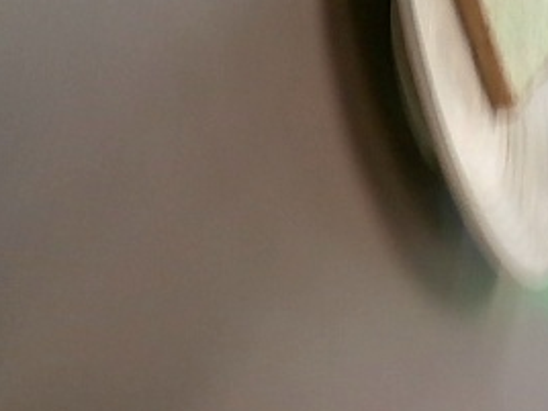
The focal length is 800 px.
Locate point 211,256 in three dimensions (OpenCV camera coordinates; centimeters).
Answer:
(-2.3, 1.9, 29.3)

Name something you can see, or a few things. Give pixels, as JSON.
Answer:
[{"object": "plate", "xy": [477, 176]}]

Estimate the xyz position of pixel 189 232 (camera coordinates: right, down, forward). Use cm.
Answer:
(-3.0, 1.0, 28.6)

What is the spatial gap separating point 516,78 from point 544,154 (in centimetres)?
8.9

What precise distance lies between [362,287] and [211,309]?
125mm

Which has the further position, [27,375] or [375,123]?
[375,123]

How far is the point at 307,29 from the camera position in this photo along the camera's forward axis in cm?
39.7

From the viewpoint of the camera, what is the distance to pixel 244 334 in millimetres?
300

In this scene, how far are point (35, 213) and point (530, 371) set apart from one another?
1.570 ft

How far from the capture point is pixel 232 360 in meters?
0.290

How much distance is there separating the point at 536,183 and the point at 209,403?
41.2 cm

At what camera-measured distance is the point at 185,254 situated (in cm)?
28.0

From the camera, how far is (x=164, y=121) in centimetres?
28.7

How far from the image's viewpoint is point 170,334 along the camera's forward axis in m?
0.265

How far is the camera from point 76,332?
0.756ft

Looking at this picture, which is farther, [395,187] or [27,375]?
[395,187]

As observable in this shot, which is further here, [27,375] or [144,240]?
[144,240]

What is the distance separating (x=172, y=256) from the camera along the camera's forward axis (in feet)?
0.901
